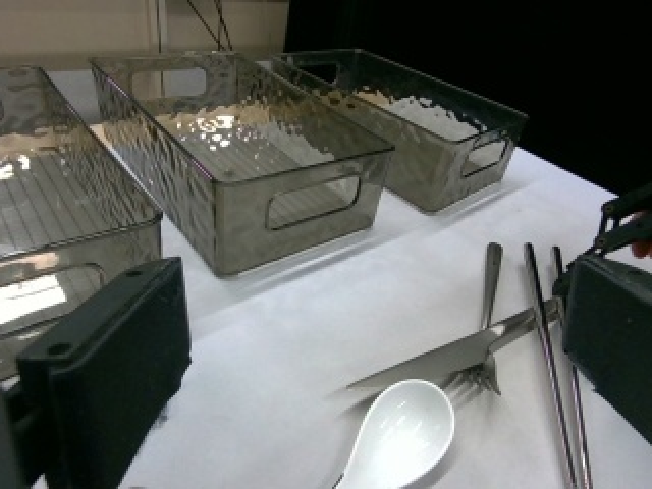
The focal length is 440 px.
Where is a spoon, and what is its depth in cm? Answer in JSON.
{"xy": [410, 422], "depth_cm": 24.2}
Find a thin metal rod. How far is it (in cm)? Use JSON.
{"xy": [538, 308], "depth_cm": 33.6}
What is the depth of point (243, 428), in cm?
22.5
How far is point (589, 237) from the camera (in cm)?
44.4
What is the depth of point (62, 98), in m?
0.326
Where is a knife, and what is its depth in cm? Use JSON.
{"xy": [463, 353], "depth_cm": 28.6}
